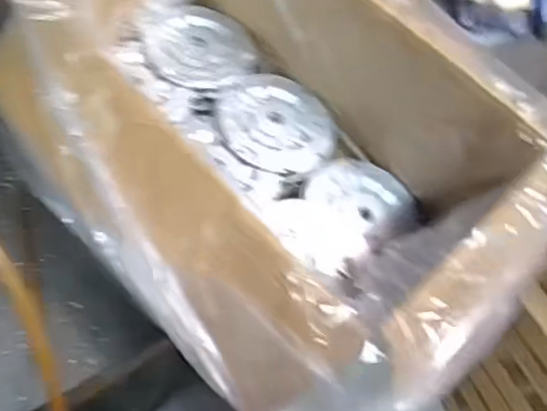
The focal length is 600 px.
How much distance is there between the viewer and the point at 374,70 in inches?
25.97

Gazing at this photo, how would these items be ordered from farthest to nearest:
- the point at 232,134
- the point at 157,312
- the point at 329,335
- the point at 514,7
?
the point at 514,7
the point at 232,134
the point at 157,312
the point at 329,335

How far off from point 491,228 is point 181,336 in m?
0.258

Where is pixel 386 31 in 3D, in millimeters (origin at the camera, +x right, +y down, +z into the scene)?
(109, -174, 611)

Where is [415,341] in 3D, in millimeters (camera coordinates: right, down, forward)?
(93, 92, 451)

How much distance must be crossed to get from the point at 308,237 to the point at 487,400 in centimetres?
73.7

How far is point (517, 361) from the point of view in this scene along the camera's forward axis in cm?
110.5

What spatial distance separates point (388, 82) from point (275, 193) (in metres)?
0.168

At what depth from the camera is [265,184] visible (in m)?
0.670

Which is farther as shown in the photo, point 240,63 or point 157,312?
point 240,63

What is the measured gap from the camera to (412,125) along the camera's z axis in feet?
2.229

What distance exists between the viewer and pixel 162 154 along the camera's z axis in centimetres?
47.4

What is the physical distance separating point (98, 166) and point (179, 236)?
9.6cm

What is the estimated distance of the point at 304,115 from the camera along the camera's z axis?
712 mm

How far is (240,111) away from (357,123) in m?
0.139

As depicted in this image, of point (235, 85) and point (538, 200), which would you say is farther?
point (235, 85)

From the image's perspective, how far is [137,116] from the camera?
481mm

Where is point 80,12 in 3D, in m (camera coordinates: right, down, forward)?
(-0.194, -0.195, 0.568)

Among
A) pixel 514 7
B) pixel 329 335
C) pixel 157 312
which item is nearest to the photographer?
pixel 329 335

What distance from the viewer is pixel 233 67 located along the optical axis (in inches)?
28.03

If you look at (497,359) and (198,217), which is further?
(497,359)

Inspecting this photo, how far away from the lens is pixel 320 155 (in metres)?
0.697

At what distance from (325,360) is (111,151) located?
0.234 m
